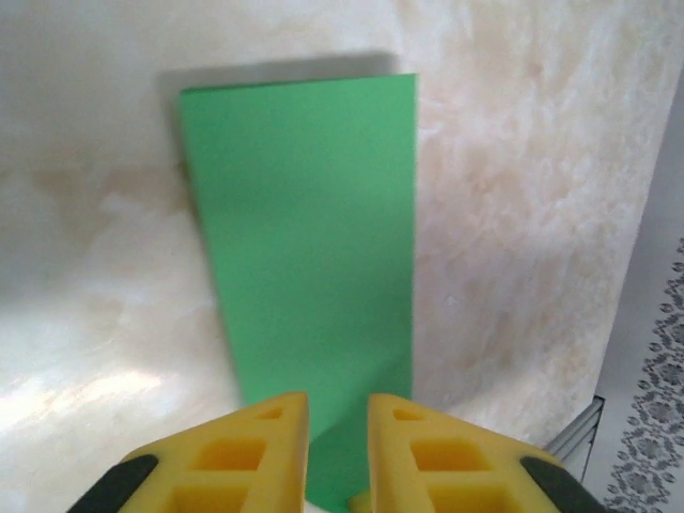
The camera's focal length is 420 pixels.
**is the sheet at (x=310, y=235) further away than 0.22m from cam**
no

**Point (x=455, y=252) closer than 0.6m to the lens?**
yes

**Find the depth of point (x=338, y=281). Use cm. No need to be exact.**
17cm

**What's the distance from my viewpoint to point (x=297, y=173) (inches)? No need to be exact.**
6in

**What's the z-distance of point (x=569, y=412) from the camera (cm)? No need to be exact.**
52cm

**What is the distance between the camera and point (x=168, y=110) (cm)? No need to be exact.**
12cm

